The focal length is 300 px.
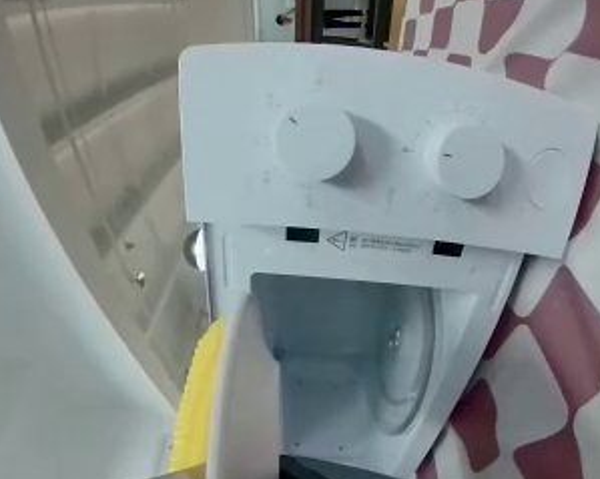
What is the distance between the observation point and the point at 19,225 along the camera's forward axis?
1.182m

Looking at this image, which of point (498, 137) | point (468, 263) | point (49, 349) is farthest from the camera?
point (49, 349)

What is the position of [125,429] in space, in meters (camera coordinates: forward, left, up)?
(2.454, 1.839, -1.944)

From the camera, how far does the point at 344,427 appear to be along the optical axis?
1.294ft

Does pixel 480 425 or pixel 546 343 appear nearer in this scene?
pixel 546 343

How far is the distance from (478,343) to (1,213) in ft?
6.113

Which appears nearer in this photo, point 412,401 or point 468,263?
point 468,263

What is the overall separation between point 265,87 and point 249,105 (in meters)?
0.012

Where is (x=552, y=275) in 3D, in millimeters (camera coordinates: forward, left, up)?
(197, -192, -19)

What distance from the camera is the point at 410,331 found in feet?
1.145

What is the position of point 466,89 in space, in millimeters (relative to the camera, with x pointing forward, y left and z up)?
(146, -85, 80)

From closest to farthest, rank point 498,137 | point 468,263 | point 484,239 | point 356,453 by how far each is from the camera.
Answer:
point 498,137, point 484,239, point 468,263, point 356,453

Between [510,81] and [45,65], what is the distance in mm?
3295

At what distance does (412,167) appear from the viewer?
0.160m

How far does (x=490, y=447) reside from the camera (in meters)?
0.213

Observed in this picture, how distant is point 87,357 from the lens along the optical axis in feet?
6.358

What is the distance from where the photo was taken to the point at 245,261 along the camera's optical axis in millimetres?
216

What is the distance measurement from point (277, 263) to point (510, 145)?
0.163 metres

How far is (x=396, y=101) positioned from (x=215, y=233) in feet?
0.456

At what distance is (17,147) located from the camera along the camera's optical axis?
984 millimetres

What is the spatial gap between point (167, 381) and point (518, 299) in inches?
118.13

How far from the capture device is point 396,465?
0.311 metres

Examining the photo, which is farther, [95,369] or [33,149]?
[95,369]
